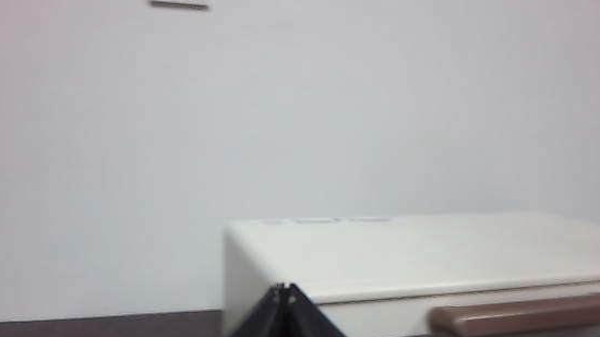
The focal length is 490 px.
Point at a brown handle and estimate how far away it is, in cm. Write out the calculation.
Pixel: (536, 314)
Edge pixels: (526, 301), (528, 331)
Size in the image = √((528 - 526)² + (331 - 301)²) = 30 px
True size ≈ 1.7 cm
Distance from the camera = focal length · true size / size in the image = 490 · 1.7 / 30 = 27.8 cm
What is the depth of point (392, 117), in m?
0.773
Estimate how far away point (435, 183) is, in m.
0.813
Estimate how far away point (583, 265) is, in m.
0.329
